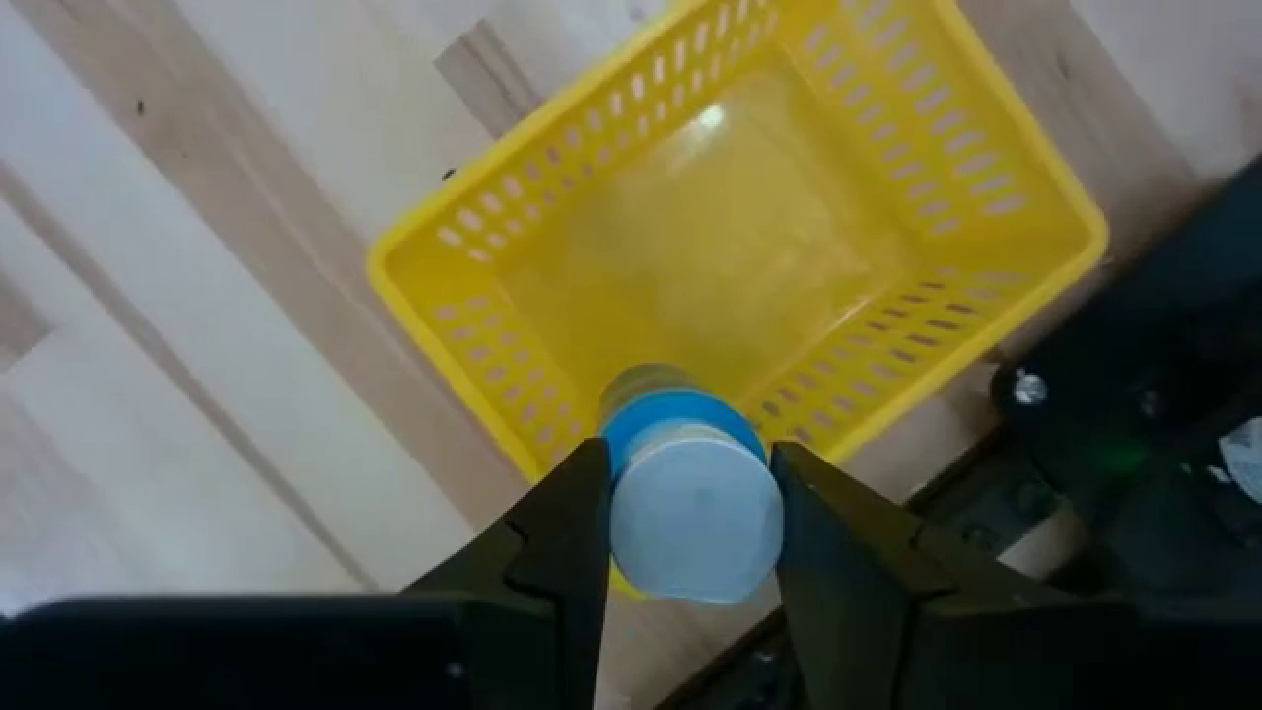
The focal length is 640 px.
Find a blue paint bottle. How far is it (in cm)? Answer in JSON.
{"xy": [679, 428], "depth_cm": 9.9}
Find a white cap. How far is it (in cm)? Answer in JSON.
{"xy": [689, 517], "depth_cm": 9.2}
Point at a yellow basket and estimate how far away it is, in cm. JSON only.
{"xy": [750, 217], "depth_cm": 21.1}
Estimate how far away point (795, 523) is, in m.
0.087
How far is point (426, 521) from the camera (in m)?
0.217
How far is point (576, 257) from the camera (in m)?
0.210
